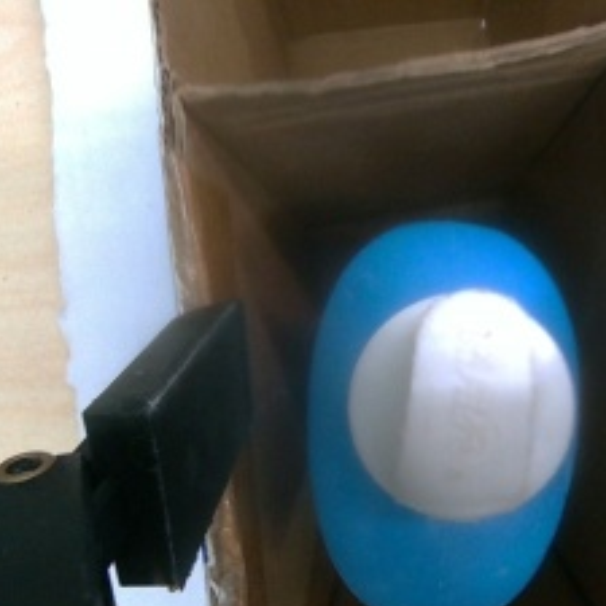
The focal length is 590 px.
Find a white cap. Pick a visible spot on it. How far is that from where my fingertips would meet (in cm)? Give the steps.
Where the fingertips would meet: at (430, 359), depth ≈ 11.4 cm
White cap: at (461, 391), depth ≈ 7.6 cm
Ahead = object depth - fingertip depth = 7.6 - 11.4 = -3.8 cm
Right of the fingertips ≈ 0.1 cm
Down from the fingertips ≈ 0.2 cm
Total distance = sqrt(ahead^2 + right^2 + down^2) = sqrt((-3.8)^2 + 0.1^2 + 0.2^2) = 3.8 cm
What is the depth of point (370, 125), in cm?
13.9
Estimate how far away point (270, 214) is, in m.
0.18
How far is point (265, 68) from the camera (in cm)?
21.5
